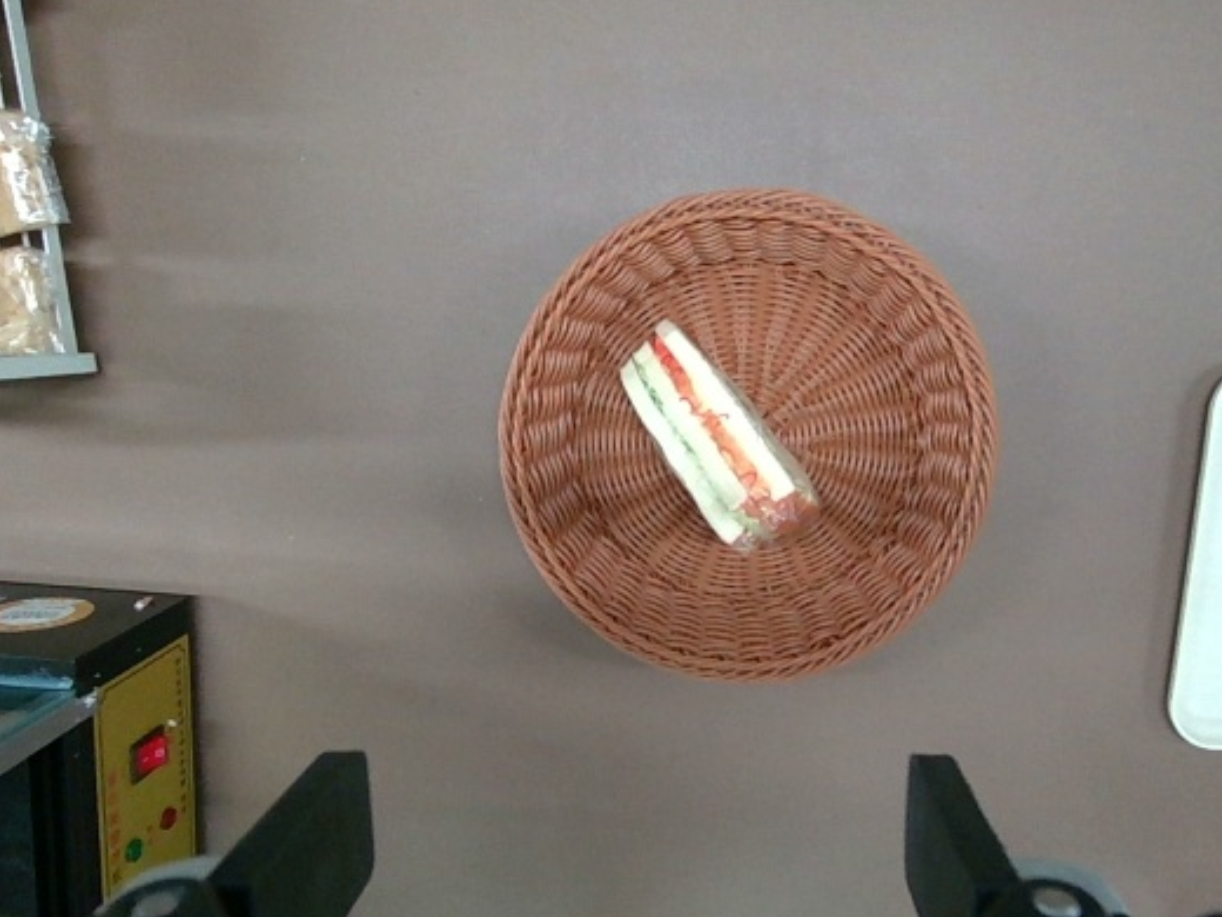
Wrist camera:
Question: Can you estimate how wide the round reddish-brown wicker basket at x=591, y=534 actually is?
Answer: The round reddish-brown wicker basket at x=591, y=534: about 29.3 centimetres.

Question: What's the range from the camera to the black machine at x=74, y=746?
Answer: I'd say 50.0 centimetres.

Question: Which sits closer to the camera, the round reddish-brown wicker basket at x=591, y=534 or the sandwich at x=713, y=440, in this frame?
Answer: Going with the sandwich.

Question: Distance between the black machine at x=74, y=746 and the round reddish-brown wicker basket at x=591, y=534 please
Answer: I get 30.8 centimetres.

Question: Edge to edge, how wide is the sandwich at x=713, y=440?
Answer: About 5.4 centimetres.

